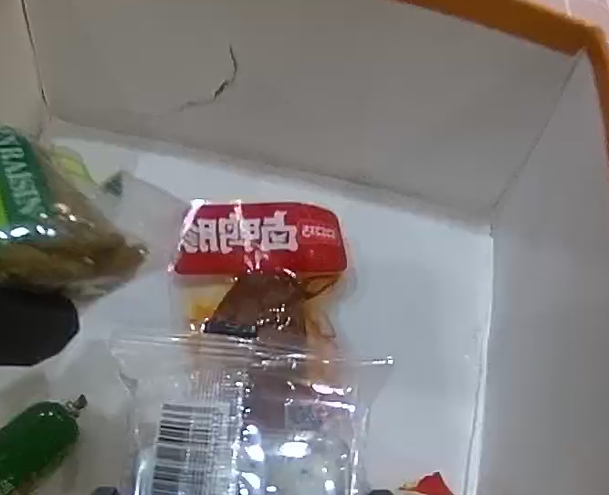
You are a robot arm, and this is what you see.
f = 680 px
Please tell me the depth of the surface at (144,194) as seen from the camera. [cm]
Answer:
Roughly 28.6 centimetres from the viewpoint.
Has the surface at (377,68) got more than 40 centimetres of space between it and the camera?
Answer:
no
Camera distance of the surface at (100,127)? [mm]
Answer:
The surface at (100,127) sits about 297 millimetres away.
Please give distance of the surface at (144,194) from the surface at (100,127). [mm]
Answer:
It's about 41 millimetres.
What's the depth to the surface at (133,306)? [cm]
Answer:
It's about 25.7 centimetres away.
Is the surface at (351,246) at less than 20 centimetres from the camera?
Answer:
no
